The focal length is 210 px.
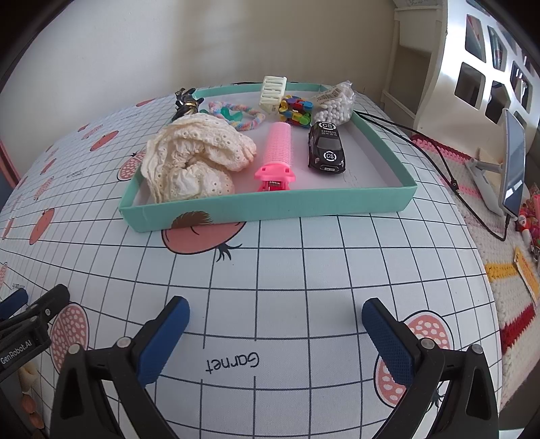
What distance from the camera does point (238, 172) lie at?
6.87 inches

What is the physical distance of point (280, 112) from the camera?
8.53 inches

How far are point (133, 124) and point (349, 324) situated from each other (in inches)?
18.17

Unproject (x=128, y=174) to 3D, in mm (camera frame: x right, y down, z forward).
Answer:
(-172, -75, 192)

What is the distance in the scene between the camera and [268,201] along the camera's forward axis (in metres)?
0.130

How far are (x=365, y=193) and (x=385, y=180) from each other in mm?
66

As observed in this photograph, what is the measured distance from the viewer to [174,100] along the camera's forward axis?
35.3cm

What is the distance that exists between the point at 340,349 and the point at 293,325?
31mm

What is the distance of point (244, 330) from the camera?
0.348 feet

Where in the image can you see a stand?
[485, 188]

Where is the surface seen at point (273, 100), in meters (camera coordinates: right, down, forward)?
(0.000, -0.176, 0.223)

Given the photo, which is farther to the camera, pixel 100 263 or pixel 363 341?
pixel 100 263

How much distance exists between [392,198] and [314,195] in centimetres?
6.5

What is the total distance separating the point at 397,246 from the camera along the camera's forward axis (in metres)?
0.136

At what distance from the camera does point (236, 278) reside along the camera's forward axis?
0.124 meters

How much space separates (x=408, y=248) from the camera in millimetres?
135

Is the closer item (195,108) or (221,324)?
(221,324)

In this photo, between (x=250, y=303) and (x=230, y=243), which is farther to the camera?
(x=230, y=243)
